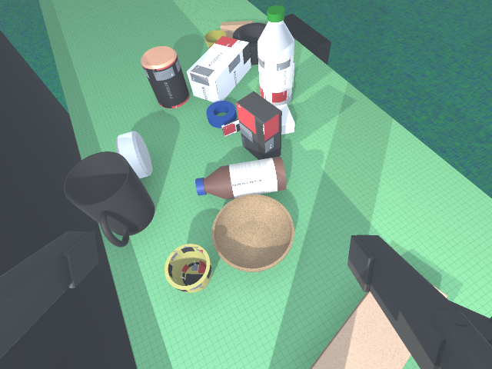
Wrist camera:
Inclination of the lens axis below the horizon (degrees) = 57
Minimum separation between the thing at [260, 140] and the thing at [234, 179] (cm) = 1
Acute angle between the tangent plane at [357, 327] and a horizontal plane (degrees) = 0
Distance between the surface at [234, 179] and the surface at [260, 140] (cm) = 8
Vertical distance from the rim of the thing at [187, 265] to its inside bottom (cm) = 5
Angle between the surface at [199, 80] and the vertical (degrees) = 0
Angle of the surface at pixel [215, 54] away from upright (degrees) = 90
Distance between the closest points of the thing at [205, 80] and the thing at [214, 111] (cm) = 1
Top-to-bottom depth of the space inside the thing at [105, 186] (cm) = 11
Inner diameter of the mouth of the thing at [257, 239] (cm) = 12
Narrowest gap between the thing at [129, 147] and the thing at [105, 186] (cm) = 1
